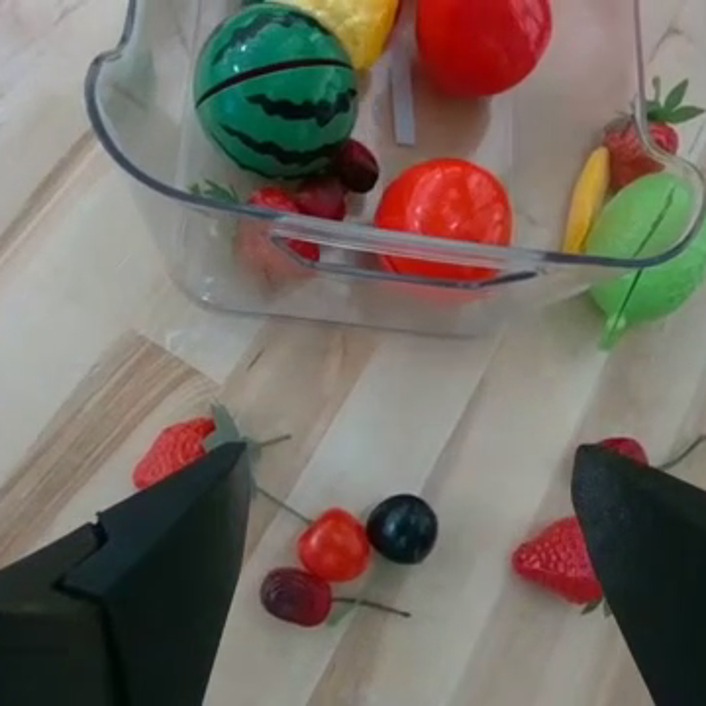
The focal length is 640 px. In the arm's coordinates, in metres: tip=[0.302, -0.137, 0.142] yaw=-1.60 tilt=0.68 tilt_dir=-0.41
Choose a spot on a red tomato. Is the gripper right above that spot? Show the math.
Red tomato: pixel (444, 206)
Spot straight below the gripper: (278, 507)
Error right in the image ≈ 0.049 m
Error up in the image ≈ 0.105 m
Image right, in the arm's axes = (cos(yaw), sin(yaw)) = (cos(-1.60), sin(-1.60)) = (-0.029, -1.000)
Image up, in the arm's axes = (-sin(yaw), cos(yaw)) = (1.000, -0.029)
Move = error right * image right + error up * image up = 0.049 * (-0.029, -1.000) + 0.105 * (1.000, -0.029) = (0.104, -0.052) m
Goal = tip + move = (0.302, -0.137) + (0.104, -0.052) = (0.406, -0.189) m
Length of the move = sqrt(0.104^2 + (-0.052)^2) = 0.116 m
Lined up (within 0.02 m)? 0.116 >= 0.02, so no
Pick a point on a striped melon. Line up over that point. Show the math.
Striped melon: pixel (277, 89)
Spot straight below the gripper: (278, 507)
Error right in the image ≈ -0.015 m
Error up in the image ≈ 0.135 m
Image right, in the arm's axes = (cos(yaw), sin(yaw)) = (cos(-1.60), sin(-1.60)) = (-0.029, -1.000)
Image up, in the arm's axes = (-sin(yaw), cos(yaw)) = (1.000, -0.029)
Move = error right * image right + error up * image up = -0.015 * (-0.029, -1.000) + 0.135 * (1.000, -0.029) = (0.135, 0.011) m
Goal = tip + move = (0.302, -0.137) + (0.135, 0.011) = (0.437, -0.126) m
Length of the move = sqrt(0.135^2 + 0.011^2) = 0.135 m
Lined up to begin with (within 0.02 m)? 0.135 >= 0.02, so no
